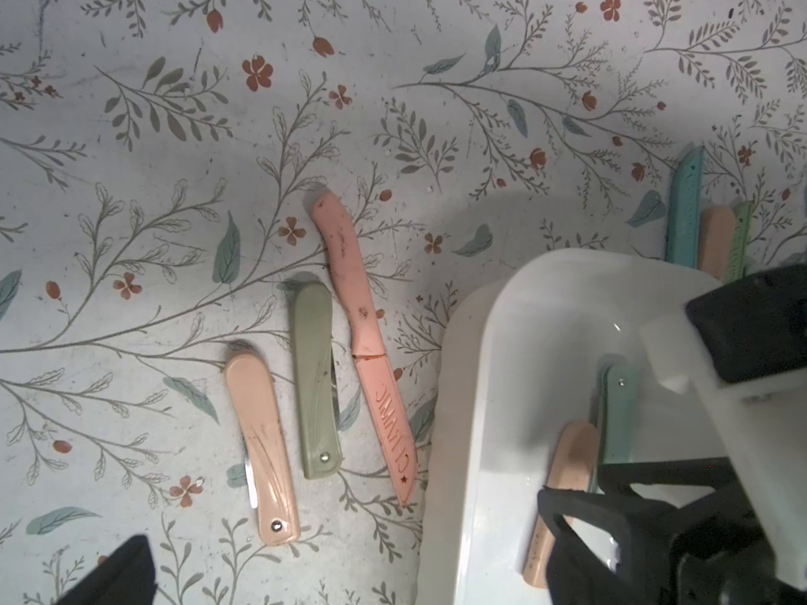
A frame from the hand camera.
Seen from the camera, the pink ceramic knife @ (334, 223) lies at a depth of two hundred eighteen millimetres.
The sideways and vertical offset from the gripper's axis to the pink ceramic knife @ (334, 223) is seven millimetres to the left and thirty-six millimetres up.
